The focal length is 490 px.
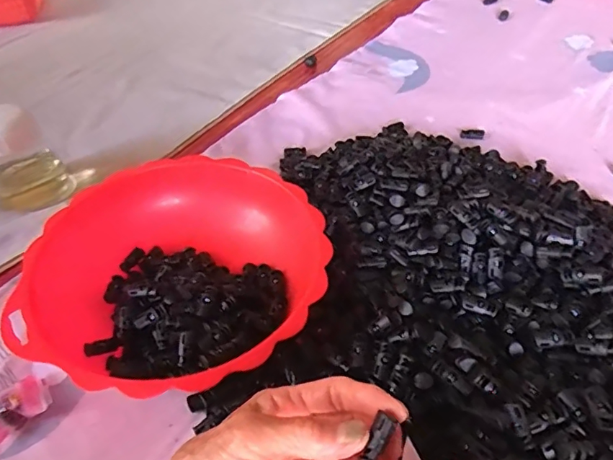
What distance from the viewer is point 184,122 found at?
66.3 centimetres

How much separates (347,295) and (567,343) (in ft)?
0.525

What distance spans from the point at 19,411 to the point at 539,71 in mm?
773

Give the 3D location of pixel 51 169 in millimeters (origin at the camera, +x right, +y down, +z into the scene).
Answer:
(-297, -71, 548)

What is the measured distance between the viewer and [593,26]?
84.6 cm

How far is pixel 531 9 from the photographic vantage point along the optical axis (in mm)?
909

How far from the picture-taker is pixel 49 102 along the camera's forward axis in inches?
27.06

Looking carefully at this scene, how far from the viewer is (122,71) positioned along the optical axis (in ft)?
2.463

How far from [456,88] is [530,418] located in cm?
49.5

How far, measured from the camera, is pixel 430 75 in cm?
72.9

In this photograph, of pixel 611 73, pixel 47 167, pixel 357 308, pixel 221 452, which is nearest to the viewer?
pixel 221 452

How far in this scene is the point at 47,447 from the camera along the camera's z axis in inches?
13.77

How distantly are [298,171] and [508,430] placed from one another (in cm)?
31.7

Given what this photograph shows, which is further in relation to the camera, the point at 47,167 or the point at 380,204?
the point at 47,167

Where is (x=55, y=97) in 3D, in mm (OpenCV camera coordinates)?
(-371, -195, 693)

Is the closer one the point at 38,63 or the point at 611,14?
the point at 38,63

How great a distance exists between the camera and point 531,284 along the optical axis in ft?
1.333

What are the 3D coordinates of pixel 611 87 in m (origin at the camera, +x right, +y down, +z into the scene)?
(0.416, -0.195, 0.710)

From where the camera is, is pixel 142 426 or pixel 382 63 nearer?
pixel 142 426

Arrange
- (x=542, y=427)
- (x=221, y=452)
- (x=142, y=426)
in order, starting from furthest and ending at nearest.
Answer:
(x=142, y=426) → (x=542, y=427) → (x=221, y=452)

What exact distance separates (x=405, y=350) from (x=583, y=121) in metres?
0.456

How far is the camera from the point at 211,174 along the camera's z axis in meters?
0.464

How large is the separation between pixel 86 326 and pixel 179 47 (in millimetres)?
563
